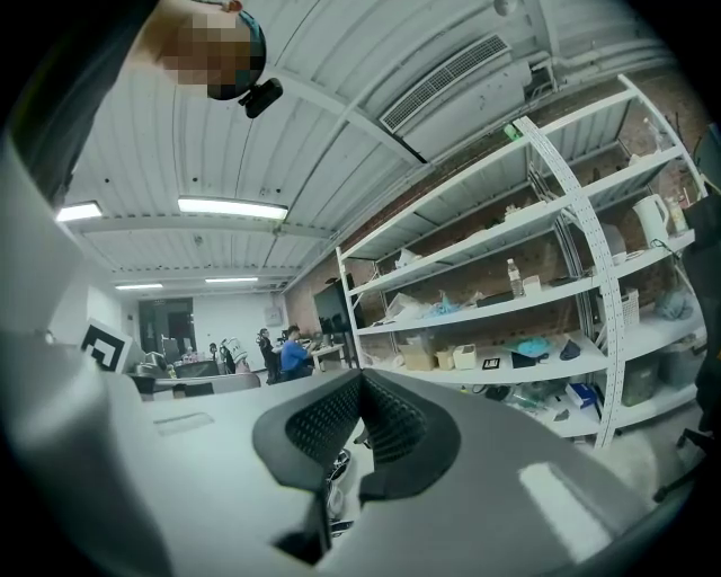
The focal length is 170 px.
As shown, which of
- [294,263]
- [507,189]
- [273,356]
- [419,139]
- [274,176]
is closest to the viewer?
[507,189]

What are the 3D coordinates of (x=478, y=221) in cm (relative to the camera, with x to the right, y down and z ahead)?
(101.3, -56.8, 127.4)

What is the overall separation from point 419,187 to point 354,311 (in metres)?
1.565

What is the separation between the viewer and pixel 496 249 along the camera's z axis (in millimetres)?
1183

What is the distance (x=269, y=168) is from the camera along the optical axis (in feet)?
4.730

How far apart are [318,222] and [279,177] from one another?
3.645 ft

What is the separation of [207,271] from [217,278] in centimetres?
34.9

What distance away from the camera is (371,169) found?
1.819m

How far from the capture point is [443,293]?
1.416 m

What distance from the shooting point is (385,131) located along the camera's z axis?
46.97 inches

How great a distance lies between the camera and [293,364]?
7.341 ft

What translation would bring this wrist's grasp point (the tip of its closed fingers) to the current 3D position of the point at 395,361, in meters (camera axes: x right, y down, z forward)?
(0.311, 0.644, 1.371)

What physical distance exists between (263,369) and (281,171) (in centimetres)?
501.6

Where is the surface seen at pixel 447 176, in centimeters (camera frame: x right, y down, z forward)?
(84.4, -109.4, 141.6)

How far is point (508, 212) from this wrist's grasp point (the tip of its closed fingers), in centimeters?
121.9

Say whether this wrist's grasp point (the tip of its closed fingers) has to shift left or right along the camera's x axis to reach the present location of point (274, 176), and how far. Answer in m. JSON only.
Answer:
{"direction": "left", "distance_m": 0.977}

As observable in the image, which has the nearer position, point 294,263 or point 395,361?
point 395,361

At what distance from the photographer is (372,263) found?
231.9cm

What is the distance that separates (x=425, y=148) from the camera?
1264 millimetres

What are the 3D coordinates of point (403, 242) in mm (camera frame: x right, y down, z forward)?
(448, -474, 1805)

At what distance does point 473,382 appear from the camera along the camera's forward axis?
0.846 metres

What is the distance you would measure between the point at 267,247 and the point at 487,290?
353.8 centimetres

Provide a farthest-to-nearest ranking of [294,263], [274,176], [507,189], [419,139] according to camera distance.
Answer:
[294,263] → [274,176] → [419,139] → [507,189]

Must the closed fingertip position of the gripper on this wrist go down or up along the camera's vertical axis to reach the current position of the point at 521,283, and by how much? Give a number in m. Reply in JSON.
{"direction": "up", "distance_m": 0.067}

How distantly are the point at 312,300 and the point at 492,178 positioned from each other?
3.693m

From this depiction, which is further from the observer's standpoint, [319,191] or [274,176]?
[319,191]

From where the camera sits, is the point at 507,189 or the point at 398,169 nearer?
the point at 507,189
